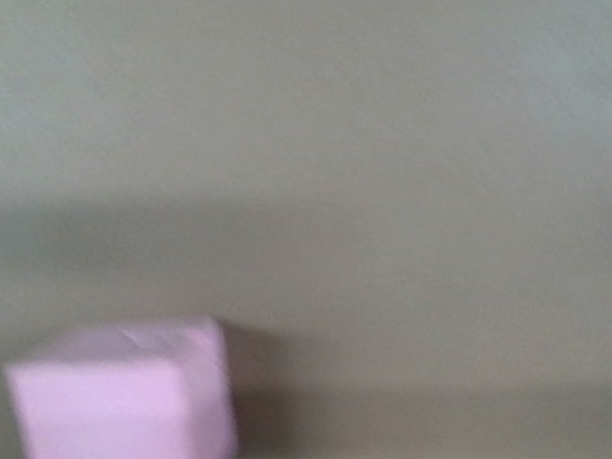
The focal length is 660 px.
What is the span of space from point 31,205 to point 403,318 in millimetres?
168

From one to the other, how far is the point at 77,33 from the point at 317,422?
0.632 feet

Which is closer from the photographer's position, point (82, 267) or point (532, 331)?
point (532, 331)

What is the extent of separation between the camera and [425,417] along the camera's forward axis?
0.288m

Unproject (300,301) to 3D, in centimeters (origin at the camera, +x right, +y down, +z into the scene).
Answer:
(-0.2, 3.2, 28.7)

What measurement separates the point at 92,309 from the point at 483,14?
207 millimetres

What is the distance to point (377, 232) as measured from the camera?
279 mm

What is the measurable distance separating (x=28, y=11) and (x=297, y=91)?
113 mm

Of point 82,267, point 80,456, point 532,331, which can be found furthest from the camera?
point 82,267

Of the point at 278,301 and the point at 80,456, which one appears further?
the point at 278,301

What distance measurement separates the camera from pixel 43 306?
11.92 inches

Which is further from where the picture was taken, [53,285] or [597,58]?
[53,285]

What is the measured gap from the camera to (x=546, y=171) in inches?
10.55

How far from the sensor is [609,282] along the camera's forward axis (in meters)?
0.270

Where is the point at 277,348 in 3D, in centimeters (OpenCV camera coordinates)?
(-1.3, 5.3, 29.2)

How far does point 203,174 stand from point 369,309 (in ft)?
0.296

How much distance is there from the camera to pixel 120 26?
282 millimetres

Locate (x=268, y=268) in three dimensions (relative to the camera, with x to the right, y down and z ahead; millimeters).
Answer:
(-16, 17, 287)

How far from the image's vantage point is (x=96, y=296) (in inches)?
11.77

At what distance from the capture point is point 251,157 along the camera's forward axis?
282mm

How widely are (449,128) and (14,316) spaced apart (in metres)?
0.208

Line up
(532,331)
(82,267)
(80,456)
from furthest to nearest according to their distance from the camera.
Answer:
(82,267)
(532,331)
(80,456)

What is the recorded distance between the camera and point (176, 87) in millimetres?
282
